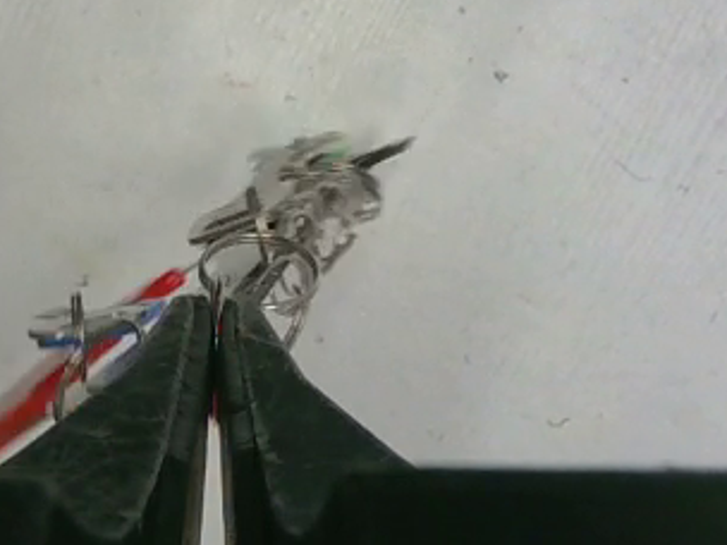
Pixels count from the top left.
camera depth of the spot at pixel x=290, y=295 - 39.6 centimeters
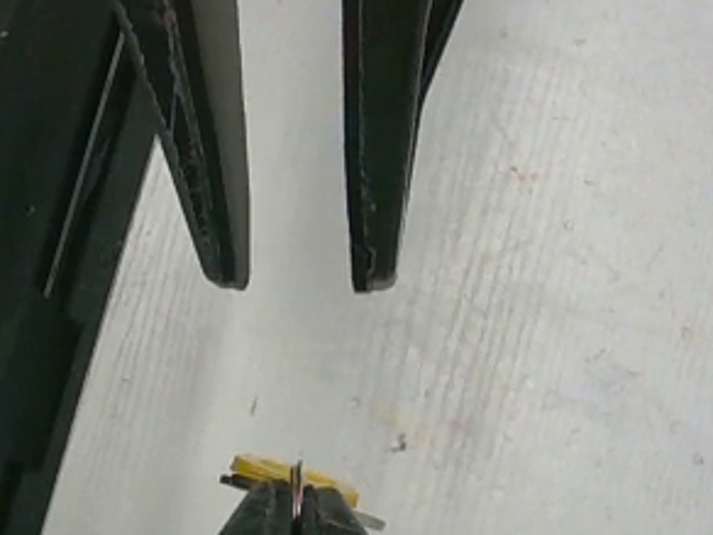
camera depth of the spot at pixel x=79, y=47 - 34.0 centimeters
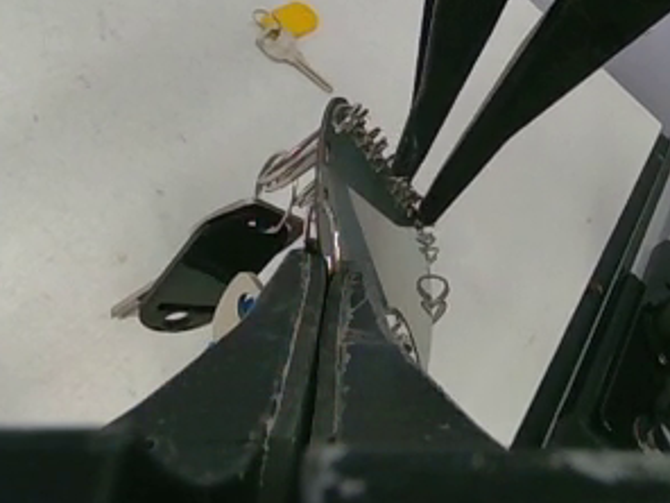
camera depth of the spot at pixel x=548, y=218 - 57.0 centimeters
